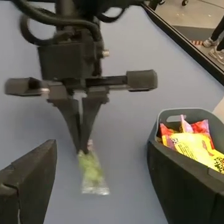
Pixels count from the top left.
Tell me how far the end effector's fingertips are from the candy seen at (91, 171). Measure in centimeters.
14.7 cm away.
